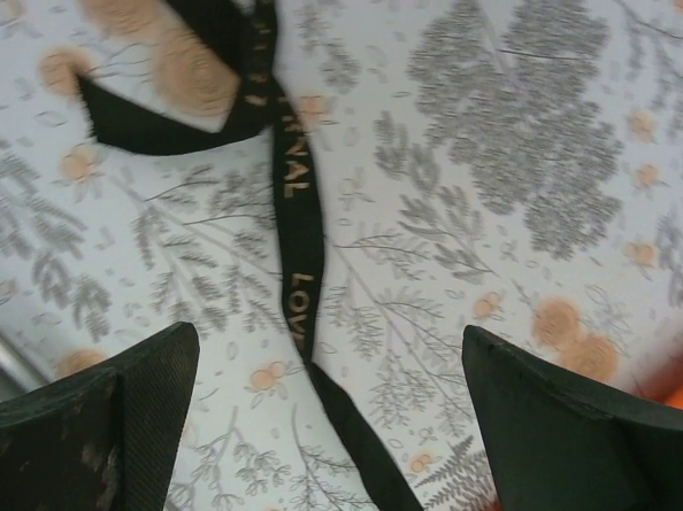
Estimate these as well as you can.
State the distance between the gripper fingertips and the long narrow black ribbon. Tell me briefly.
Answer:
Looks like 12.6cm.
